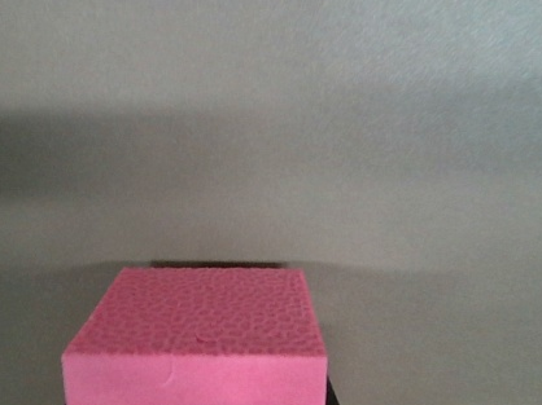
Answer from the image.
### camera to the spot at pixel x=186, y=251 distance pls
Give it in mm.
about 174 mm

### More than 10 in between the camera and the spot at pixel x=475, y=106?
no

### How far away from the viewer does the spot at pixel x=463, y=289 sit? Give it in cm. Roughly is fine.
about 18 cm

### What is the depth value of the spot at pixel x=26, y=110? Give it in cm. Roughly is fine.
about 16 cm

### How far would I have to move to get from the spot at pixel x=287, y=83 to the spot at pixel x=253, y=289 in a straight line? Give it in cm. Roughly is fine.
about 7 cm

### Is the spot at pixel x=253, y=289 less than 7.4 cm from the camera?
no

